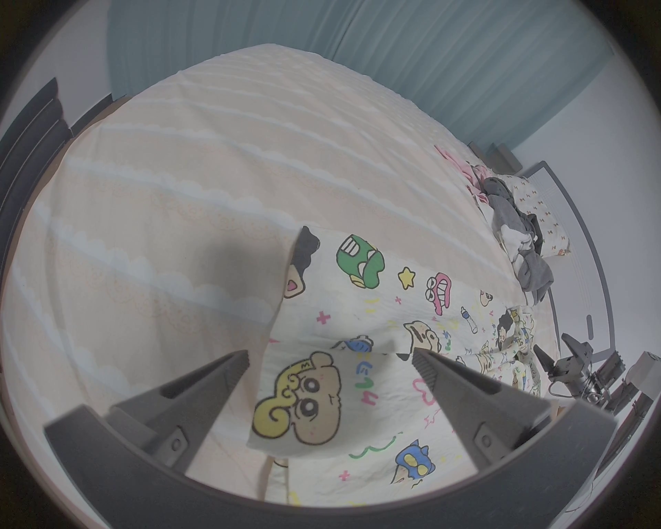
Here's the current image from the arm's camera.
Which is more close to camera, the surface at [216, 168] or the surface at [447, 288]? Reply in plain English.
The nearer to the camera, of the surface at [216, 168] and the surface at [447, 288], is the surface at [216, 168].
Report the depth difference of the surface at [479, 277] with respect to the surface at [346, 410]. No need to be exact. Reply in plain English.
The additional distance from the camera to the surface at [479, 277], beyond the surface at [346, 410], is 17 cm.
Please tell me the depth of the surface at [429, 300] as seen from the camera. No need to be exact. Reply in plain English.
The distance from the camera to the surface at [429, 300] is 17 cm.
